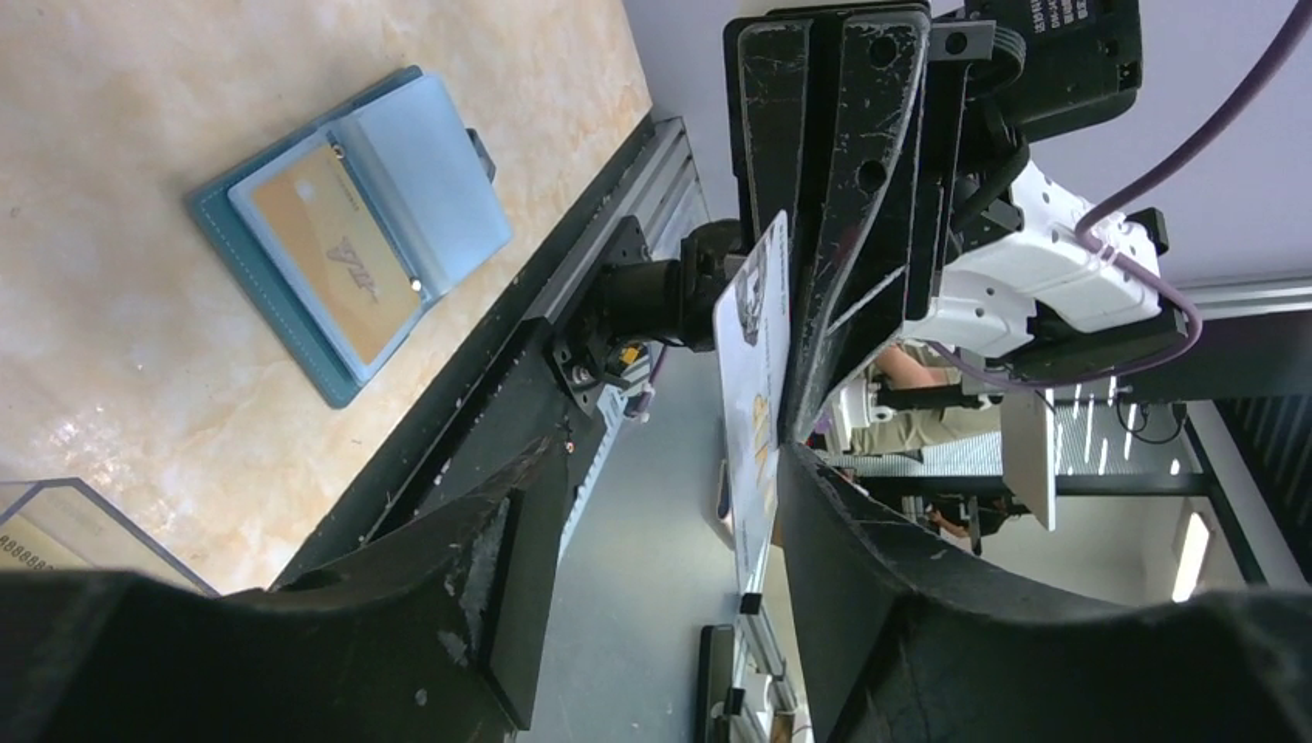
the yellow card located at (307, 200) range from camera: 27.7 cm
